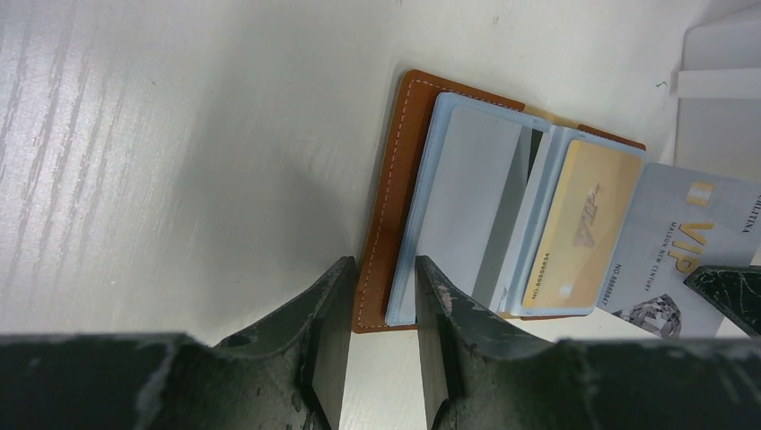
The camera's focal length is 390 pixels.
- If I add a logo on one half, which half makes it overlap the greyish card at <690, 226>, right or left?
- right
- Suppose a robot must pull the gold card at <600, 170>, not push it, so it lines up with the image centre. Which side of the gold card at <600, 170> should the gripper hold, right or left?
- left
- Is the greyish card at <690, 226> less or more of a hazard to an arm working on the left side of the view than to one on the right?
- less
